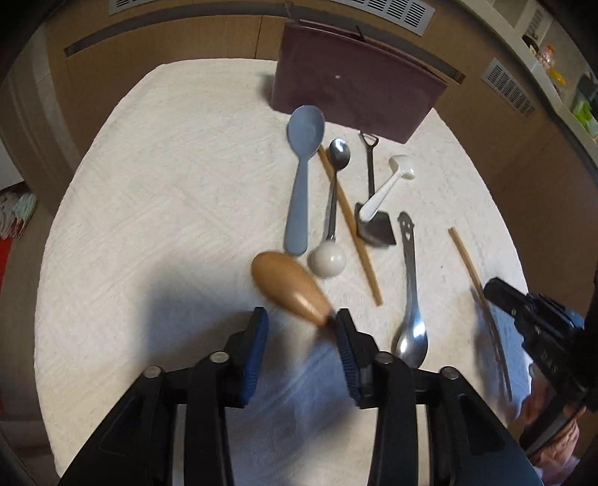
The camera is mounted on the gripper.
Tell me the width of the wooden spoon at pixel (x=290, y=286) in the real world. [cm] ~2.7cm
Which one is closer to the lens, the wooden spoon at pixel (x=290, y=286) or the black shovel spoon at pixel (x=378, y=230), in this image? the wooden spoon
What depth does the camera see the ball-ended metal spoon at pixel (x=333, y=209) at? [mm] ~171mm
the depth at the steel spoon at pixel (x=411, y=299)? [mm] ~154mm
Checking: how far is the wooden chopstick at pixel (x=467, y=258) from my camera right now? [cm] ~18.7cm
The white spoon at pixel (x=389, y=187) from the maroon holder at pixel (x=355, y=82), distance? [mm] ~115mm
